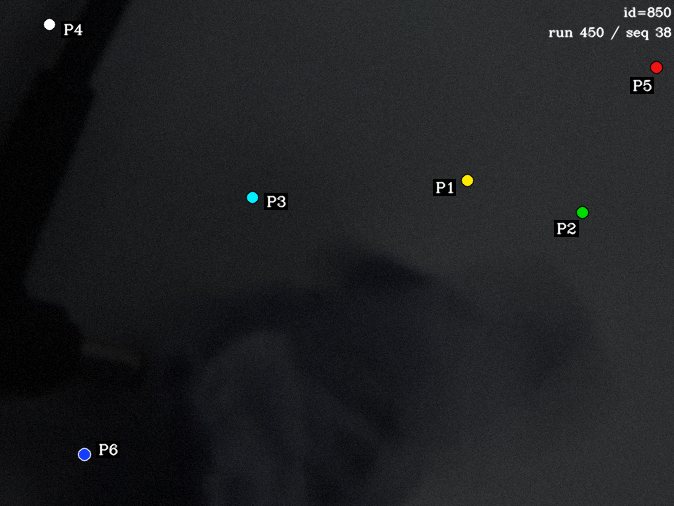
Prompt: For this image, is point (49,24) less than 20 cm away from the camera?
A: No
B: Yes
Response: B

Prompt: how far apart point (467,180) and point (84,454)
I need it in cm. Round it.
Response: 6 cm

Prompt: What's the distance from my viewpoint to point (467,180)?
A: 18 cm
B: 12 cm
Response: B

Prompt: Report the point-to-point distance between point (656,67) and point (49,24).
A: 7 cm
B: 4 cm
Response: A

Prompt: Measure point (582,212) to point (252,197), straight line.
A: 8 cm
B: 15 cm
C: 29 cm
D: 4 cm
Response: D

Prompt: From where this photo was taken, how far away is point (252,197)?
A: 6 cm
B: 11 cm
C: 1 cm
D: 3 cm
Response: B

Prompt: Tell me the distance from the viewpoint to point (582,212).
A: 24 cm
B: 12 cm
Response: B

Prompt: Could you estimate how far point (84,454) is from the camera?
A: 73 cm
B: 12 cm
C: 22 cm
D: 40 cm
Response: B

